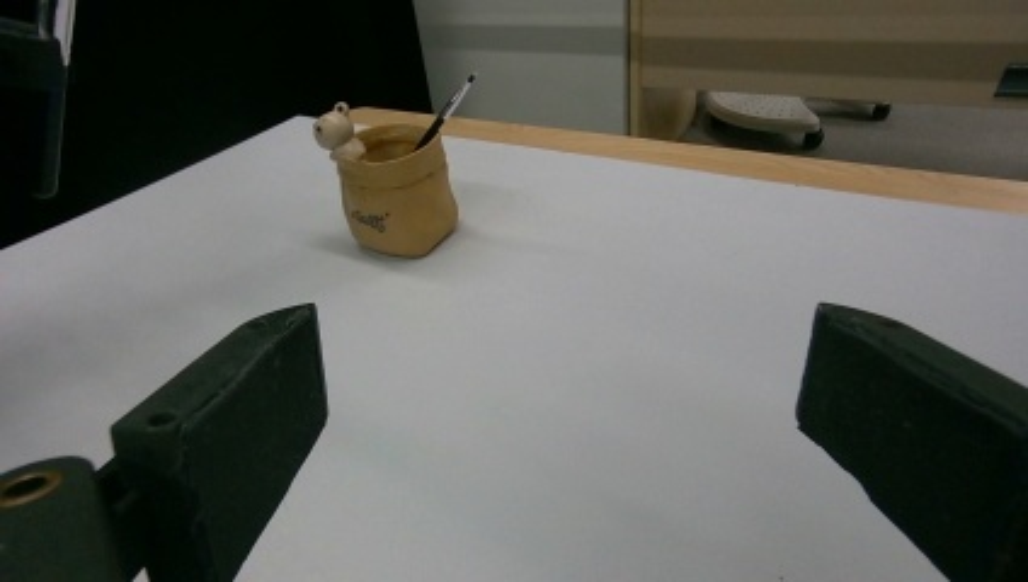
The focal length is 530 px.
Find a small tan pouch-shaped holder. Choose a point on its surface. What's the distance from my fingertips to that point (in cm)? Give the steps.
Where the fingertips would meet: pixel (555, 320), depth ≈ 11.2 cm
Small tan pouch-shaped holder: pixel (398, 195), depth ≈ 35.6 cm
Forward = object depth - fingertip depth = 35.6 - 11.2 = 24.4 cm
Right of the fingertips ≈ -8.6 cm
Down from the fingertips ≈ -7.0 cm
Straight-line distance = sqrt(forward^2 + right^2 + down^2) = sqrt(24.4^2 + (-8.6)^2 + (-7.0)^2) = 26.8 cm
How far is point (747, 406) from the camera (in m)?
0.249
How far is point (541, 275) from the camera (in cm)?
35.2
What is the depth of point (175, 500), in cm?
5.8
